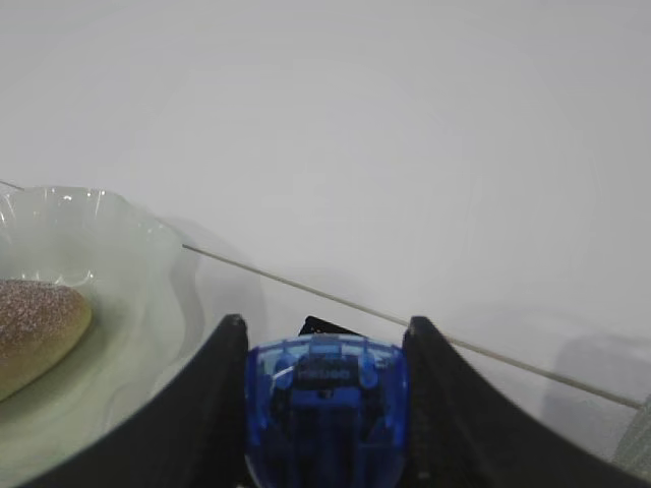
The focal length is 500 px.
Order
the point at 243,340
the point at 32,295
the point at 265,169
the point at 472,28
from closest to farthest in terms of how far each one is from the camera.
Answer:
the point at 243,340, the point at 32,295, the point at 265,169, the point at 472,28

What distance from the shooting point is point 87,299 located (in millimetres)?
358

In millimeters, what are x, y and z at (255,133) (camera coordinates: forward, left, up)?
(486, 69, 89)

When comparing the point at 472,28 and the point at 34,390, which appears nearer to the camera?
the point at 34,390

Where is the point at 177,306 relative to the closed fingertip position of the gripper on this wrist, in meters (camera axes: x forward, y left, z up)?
(0.167, 0.085, -0.022)

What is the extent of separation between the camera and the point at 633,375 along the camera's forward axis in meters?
0.311

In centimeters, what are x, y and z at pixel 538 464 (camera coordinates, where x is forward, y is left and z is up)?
(6.4, -2.7, -3.0)

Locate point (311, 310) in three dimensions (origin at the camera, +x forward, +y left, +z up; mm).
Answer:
(349, 11, -60)

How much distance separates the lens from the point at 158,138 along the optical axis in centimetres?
48.5

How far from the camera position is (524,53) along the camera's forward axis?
0.565 meters

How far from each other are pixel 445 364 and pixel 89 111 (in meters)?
0.523

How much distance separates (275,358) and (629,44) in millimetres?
631

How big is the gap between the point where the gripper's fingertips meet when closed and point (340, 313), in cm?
23.0

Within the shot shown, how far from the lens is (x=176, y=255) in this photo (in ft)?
1.060

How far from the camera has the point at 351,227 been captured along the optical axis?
0.401 metres

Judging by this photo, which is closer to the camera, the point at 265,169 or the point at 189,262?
the point at 189,262

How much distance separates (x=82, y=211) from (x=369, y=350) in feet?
1.041

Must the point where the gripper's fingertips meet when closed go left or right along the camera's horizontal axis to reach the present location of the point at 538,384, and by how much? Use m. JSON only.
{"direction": "right", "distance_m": 0.131}

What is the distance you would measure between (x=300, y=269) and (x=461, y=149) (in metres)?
0.196

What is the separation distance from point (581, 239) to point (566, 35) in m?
0.320

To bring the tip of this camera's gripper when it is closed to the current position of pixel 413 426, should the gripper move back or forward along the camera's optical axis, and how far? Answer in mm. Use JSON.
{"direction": "back", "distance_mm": 19}

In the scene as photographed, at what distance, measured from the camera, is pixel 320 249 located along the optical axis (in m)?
0.387

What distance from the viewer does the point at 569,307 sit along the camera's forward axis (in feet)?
1.133

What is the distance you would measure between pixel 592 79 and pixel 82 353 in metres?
0.534

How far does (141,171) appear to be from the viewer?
0.455 meters

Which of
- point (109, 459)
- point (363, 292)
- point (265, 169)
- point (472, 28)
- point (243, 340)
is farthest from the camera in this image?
point (472, 28)

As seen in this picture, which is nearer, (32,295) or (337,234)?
(32,295)
